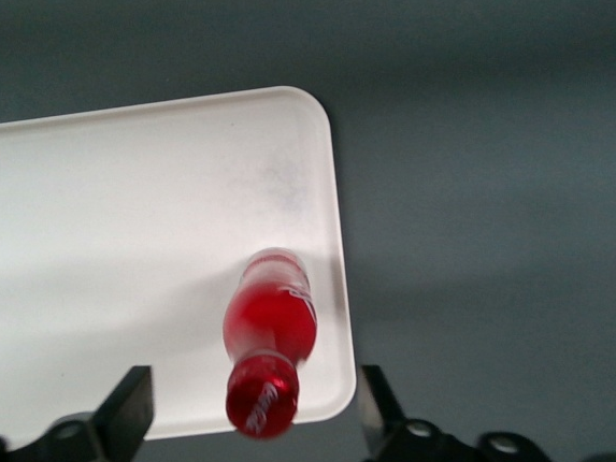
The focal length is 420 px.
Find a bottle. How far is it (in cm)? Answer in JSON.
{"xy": [270, 321], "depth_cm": 20.0}
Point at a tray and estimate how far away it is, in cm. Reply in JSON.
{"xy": [94, 236], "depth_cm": 32.5}
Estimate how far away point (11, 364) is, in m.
0.339
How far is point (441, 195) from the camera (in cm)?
32.5
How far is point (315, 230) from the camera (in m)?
0.326
